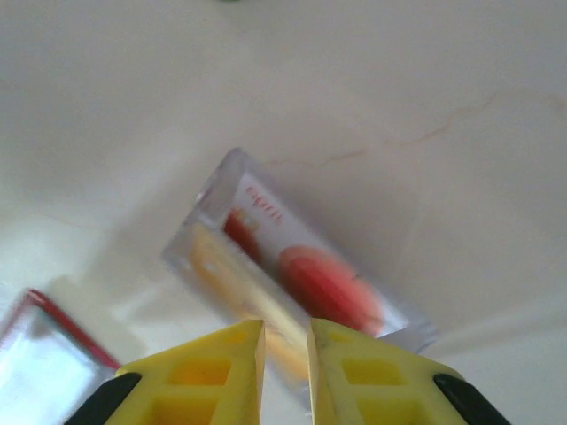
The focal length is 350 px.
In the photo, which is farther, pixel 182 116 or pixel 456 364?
pixel 182 116

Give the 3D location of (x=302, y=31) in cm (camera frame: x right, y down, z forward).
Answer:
(1.1, -9.9, 19.0)

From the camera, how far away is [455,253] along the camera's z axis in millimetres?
177

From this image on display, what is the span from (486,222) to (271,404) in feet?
0.507

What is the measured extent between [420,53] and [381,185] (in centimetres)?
7.0

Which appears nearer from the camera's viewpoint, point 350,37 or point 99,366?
point 350,37

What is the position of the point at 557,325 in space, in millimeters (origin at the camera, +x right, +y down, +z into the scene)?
(135, 55, 169)

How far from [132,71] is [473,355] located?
0.251 metres

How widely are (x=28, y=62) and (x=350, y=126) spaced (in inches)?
8.44

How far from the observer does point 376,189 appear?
0.184 m

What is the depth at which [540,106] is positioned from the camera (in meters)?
0.167

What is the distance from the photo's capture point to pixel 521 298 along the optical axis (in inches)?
6.75

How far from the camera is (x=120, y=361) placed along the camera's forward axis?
22.1 centimetres

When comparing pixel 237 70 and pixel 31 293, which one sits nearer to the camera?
pixel 237 70

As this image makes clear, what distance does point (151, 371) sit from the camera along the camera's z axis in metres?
0.064

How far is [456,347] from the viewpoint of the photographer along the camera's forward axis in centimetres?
17.9

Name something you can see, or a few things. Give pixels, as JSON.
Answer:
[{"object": "clear box", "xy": [213, 198]}]

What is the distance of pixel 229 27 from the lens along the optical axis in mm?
198
